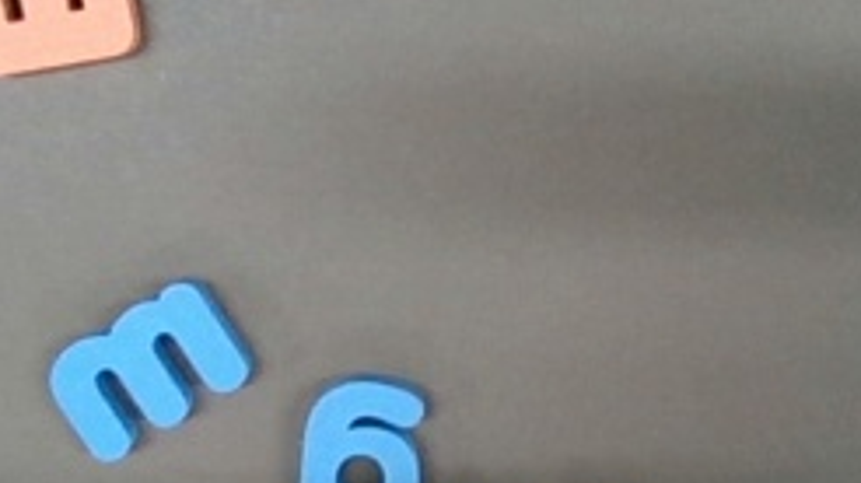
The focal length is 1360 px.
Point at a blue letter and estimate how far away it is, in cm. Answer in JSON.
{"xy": [120, 372], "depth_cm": 26.8}
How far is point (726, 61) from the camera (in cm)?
26.6
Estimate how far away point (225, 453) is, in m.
0.280
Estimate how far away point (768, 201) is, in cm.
27.1
